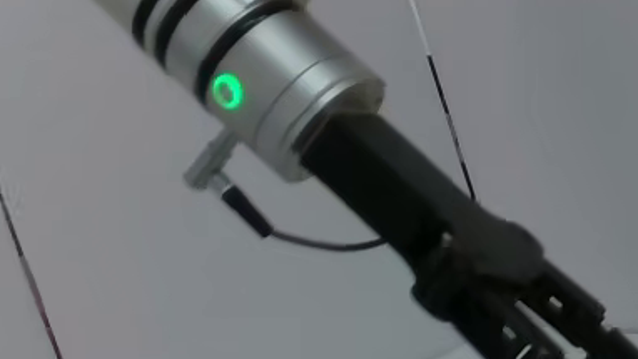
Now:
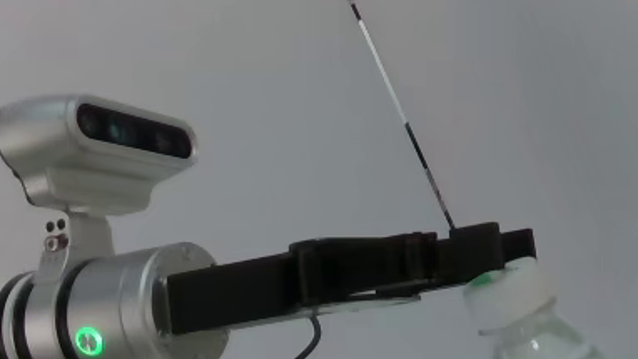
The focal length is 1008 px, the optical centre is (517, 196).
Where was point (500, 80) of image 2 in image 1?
[530, 39]
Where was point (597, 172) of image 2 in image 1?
[612, 139]
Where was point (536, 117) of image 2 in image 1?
[561, 79]
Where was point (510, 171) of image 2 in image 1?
[528, 126]
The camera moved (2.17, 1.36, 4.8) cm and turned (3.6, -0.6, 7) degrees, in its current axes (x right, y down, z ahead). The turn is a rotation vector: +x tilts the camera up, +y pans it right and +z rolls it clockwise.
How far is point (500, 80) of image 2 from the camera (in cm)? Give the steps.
In image 1: (530, 39)
Lens distortion: small
Without the rotation = (530, 39) rotated by (-3.6, 0.6, -7) degrees = (525, 102)
Shift in x = 525 − 500 = 25 px
Pixels from centre = 525 − 517 = 8 px
Depth = (focal length × move right − pixels from centre × move ahead) / shift = (1008 × 2.17 − 8 × 4.8) / 25 = (2187.36 − 38.4) / 25 = 2148.96 / 25 = 86.0 cm
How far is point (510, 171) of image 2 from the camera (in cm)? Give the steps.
In image 1: (528, 126)
Lens distortion: small
Without the rotation = (528, 126) rotated by (-3.6, 0.6, -7) degrees = (534, 188)
Shift in x = 534 − 510 = 24 px
Pixels from centre = 534 − 517 = 17 px
Depth = (focal length × move right − pixels from centre × move ahead) / shift = (1008 × 2.17 − 17 × 4.8) / 24 = (2187.36 − 81.6) / 24 = 2105.76 / 24 = 87.7 cm
